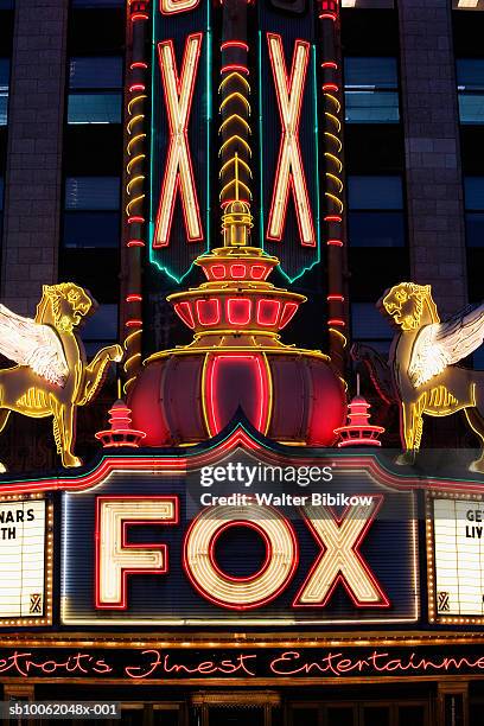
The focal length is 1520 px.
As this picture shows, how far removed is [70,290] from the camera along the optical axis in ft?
92.7

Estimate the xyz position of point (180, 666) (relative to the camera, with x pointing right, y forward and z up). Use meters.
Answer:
(-1.04, 25.81, -5.14)

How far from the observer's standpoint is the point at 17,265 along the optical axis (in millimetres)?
34312

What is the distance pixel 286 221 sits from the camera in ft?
101

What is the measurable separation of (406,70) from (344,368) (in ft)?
30.2

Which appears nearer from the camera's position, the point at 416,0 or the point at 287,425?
the point at 287,425

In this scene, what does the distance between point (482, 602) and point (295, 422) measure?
4527 mm

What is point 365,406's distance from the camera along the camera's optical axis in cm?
2583

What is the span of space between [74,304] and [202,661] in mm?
7021

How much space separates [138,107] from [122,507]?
10857mm

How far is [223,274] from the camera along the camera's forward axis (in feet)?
92.7

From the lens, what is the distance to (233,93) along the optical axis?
31.2m

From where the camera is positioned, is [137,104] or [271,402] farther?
[137,104]

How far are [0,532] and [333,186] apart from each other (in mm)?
10774

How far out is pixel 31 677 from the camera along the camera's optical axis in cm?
2694

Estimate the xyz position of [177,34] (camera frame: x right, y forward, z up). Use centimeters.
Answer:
(-137, 3225, 695)

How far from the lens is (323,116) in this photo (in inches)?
1262

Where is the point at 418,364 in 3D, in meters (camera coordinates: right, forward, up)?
(3.18, 27.50, -0.03)

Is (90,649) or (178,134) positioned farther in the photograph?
(178,134)

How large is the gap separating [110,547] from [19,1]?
677 inches

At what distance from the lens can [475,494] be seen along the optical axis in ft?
84.2
